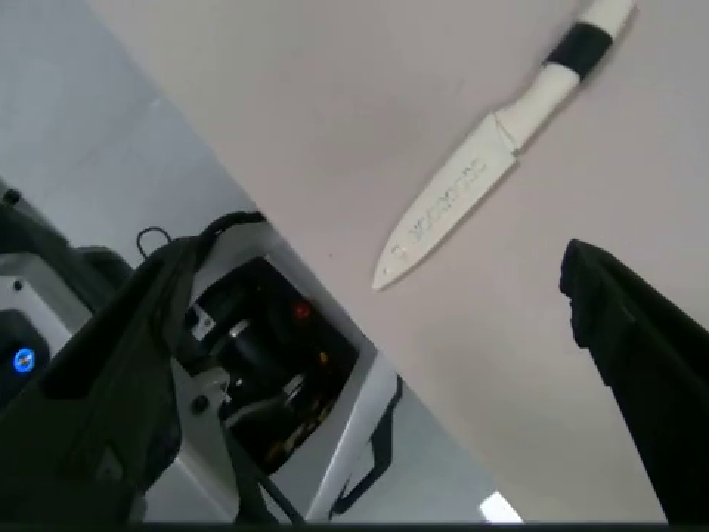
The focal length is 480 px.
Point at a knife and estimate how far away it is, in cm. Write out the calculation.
Location: (473, 170)
Opposite edges: (478, 123), (516, 156)
Apparent span = √((516 - 478)² + (156 - 123)²) = 50 px
True span ≈ 2.7 cm
Distance from the camera = focal length × true span / apparent span = 480 × 2.7 / 50 = 25.9 cm
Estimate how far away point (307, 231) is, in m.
0.281
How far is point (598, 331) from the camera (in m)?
0.107
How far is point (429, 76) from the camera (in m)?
0.267
